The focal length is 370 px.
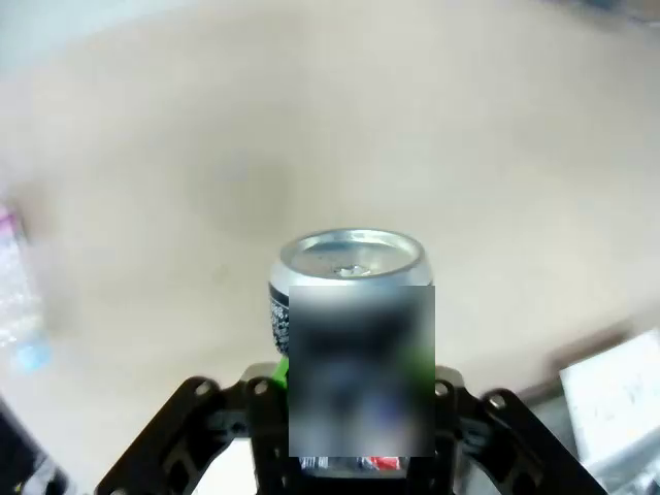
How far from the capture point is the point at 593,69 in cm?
19.0

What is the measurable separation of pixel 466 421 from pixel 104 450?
405 mm

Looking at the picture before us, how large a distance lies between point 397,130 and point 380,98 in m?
0.021

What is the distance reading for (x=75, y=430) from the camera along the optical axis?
0.309 meters

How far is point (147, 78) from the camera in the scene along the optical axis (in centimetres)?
18.1

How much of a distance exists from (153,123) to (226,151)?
0.048 meters

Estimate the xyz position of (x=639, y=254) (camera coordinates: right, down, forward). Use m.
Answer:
(0.289, 0.001, 0.263)

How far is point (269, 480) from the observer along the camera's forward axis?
0.264ft

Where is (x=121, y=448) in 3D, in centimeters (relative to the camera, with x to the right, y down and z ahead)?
(-22.5, 21.0, 32.0)

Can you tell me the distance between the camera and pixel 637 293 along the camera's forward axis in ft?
0.932

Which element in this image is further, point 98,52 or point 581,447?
point 581,447

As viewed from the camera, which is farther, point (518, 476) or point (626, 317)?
point (626, 317)

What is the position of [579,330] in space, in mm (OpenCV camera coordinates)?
(235, 73, 294)

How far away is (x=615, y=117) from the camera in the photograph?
206 mm

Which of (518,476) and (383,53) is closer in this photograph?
(518,476)

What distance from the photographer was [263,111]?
19.6 cm

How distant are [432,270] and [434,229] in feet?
0.101

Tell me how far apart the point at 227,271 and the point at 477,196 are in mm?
171

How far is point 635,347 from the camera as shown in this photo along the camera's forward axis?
0.267 meters

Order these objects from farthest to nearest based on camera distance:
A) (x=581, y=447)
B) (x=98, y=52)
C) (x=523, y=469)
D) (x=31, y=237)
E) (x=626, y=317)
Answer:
(x=626, y=317), (x=581, y=447), (x=31, y=237), (x=98, y=52), (x=523, y=469)

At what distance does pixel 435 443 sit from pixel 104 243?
9.17 inches

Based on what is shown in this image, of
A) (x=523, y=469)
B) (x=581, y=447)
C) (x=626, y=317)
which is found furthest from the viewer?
(x=626, y=317)

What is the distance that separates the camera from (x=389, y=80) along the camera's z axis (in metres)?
0.193
